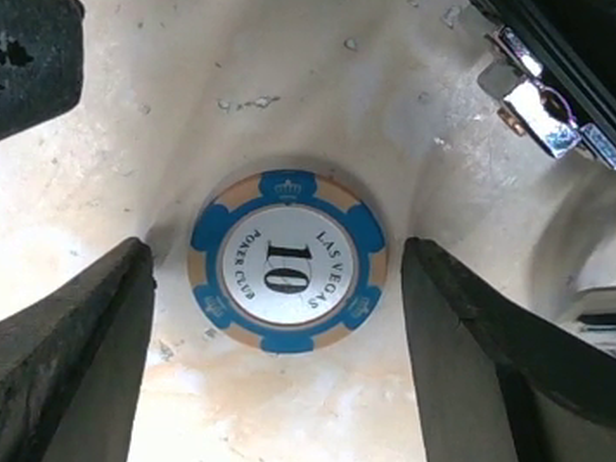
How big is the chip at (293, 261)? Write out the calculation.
Actual size ≈ 4.0 cm
Endpoints: (189, 261), (386, 261)
Size in pixels = 386 − 189 = 197 px
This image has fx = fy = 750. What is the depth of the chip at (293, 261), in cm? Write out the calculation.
Depth = focal length × actual size / size in pixels = 750 × 4.0 / 197 = 15.2 cm
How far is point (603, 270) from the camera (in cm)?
15.3
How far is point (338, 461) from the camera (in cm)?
16.9
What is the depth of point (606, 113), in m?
0.106
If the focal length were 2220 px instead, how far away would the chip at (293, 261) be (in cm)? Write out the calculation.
Depth = focal length × actual size / size in pixels = 2220 × 4.0 / 197 = 45.1 cm
